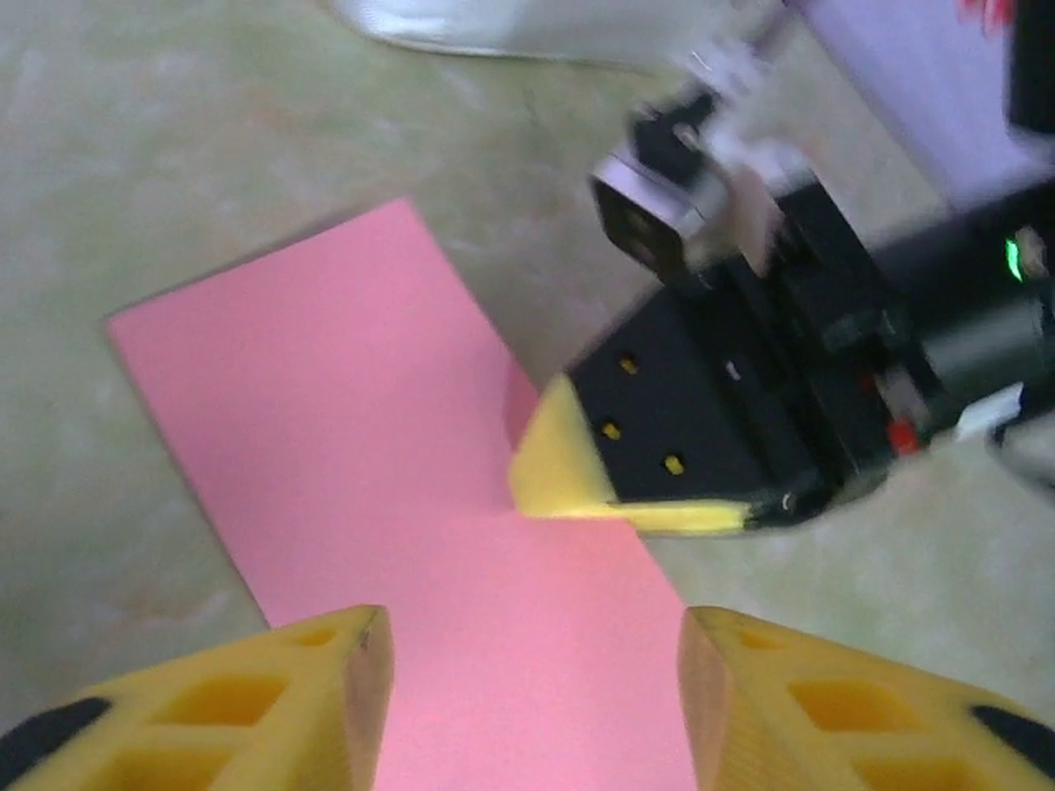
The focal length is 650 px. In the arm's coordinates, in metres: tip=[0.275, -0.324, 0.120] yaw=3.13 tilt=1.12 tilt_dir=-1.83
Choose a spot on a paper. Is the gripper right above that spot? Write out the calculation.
Paper: pixel (363, 412)
Where the gripper would land: (361, 681)
Offset right in the image ≈ -0.012 m
Offset up in the image ≈ 0.080 m
Image right, in the arm's axes = (cos(yaw), sin(yaw)) = (cos(3.13), sin(3.13)) = (-1.000, 0.012)
Image up, in the arm's axes = (-sin(yaw), cos(yaw)) = (-0.012, -1.000)
Move = offset right × image right + offset up × image up = -0.012 × (-1.000, 0.012) + 0.080 × (-0.012, -1.000) = (0.011, -0.080) m
Target = tip + move = (0.275, -0.324) + (0.011, -0.080) = (0.286, -0.404) m
Length of the move = √(0.011² + (-0.080)²) = 0.081 m
Lined up (within 0.02 m)? 0.081 ≥ 0.02, so no
